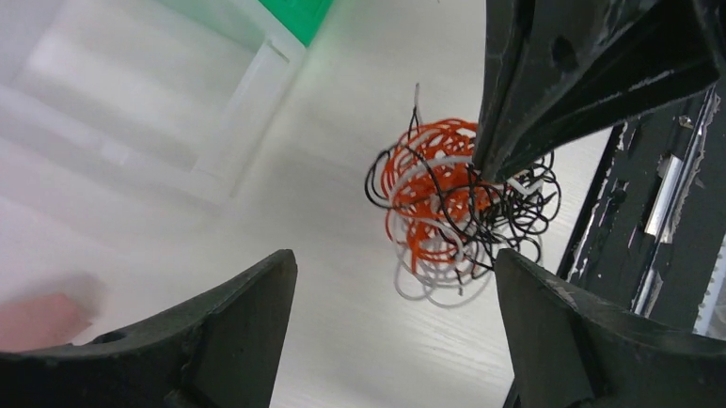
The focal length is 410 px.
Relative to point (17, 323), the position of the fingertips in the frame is higher.
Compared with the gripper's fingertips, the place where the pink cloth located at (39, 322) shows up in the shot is lower.
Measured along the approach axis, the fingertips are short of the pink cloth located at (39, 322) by 1.6 cm.
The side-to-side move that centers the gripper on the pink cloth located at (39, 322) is 20.7 cm to the left.
